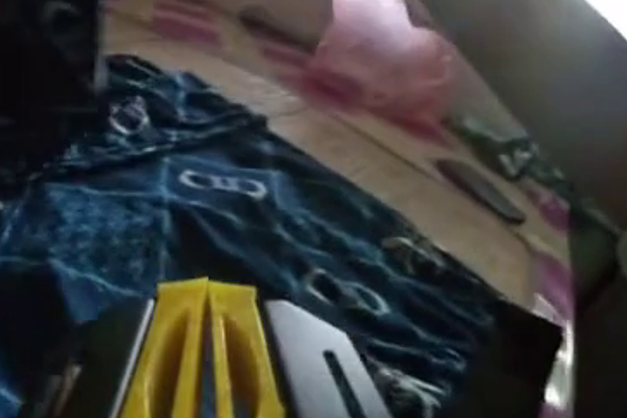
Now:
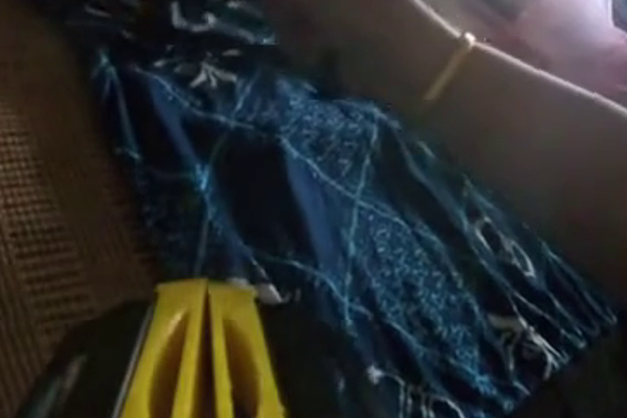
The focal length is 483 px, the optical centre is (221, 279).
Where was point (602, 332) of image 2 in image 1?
[479, 341]
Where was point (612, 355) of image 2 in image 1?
[498, 361]
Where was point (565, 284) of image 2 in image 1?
[425, 306]
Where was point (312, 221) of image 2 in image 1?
hidden
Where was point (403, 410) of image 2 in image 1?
out of view
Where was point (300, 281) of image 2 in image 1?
out of view
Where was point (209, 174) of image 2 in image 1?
out of view
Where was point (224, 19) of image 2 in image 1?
out of view
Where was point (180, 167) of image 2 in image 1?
out of view
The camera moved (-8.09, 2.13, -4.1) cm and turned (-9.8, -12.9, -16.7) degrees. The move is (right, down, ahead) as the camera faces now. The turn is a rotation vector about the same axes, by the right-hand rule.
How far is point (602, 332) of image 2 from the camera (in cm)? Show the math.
In image 1: (479, 341)
Lens distortion: too large to triangulate
Estimated depth ≈ 43.8 cm
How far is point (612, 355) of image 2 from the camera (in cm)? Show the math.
In image 1: (498, 361)
Lens distortion: too large to triangulate
Estimated depth ≈ 42.6 cm
